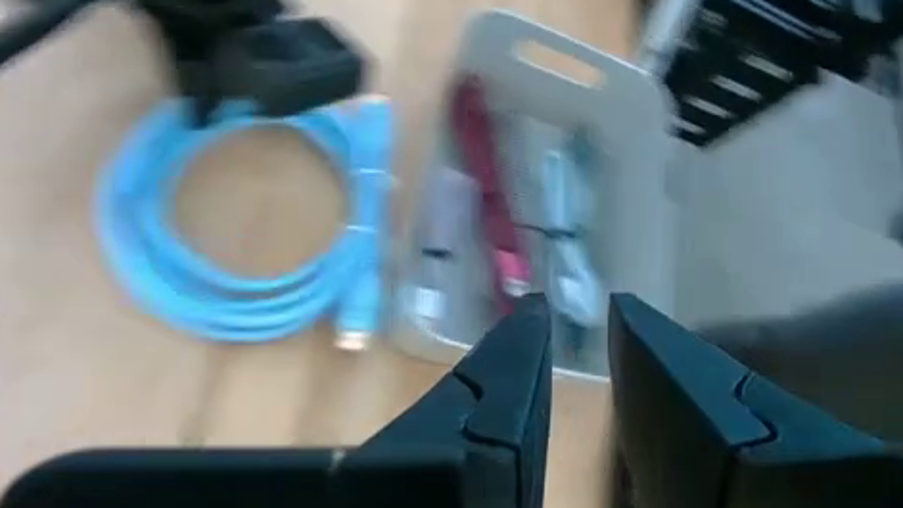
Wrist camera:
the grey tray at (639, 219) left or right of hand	Right
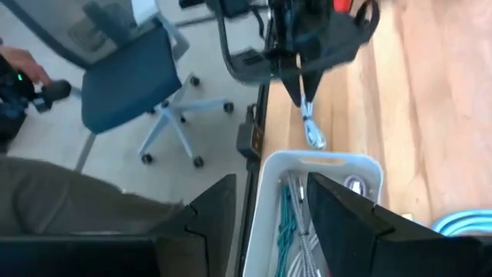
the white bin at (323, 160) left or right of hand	Right
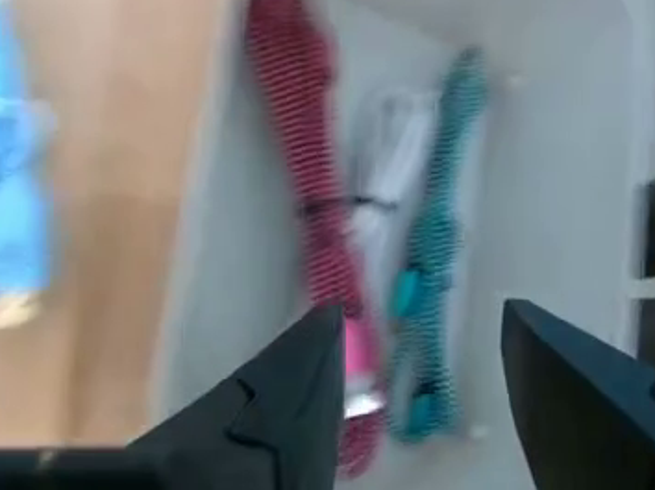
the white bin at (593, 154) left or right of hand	Right
